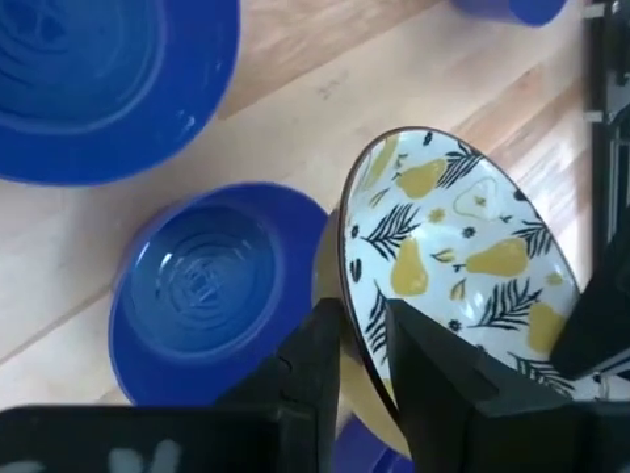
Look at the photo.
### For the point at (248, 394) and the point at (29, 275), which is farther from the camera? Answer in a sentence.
The point at (29, 275) is further.

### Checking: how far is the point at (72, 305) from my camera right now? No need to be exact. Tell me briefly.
Looks like 0.19 metres.

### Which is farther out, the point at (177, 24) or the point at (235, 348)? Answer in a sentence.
The point at (235, 348) is the farther one.

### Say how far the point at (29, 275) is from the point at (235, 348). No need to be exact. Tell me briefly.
Straight line: 0.11 metres.

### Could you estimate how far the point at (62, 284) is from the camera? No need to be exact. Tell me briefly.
Maybe 0.18 metres.

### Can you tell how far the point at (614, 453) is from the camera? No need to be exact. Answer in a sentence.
It's about 0.04 metres away.

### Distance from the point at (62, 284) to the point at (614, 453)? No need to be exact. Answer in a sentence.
It comes to 0.20 metres.

